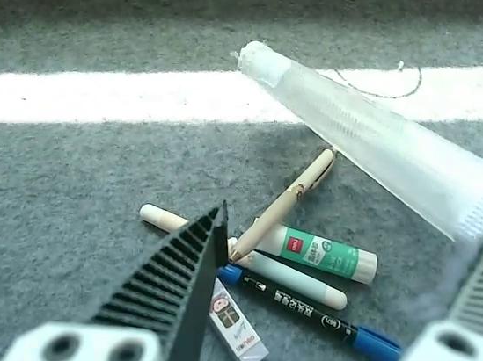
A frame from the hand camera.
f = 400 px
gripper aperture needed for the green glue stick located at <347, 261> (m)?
Approximately 0.019 meters.
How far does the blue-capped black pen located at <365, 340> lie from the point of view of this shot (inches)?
Approximately 8.7 inches.
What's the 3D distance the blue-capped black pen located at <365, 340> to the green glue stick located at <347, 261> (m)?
Approximately 0.044 meters.
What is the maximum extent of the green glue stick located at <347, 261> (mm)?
Approximately 70 millimeters.
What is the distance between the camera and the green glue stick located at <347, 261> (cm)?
Approximately 24.5 centimeters.
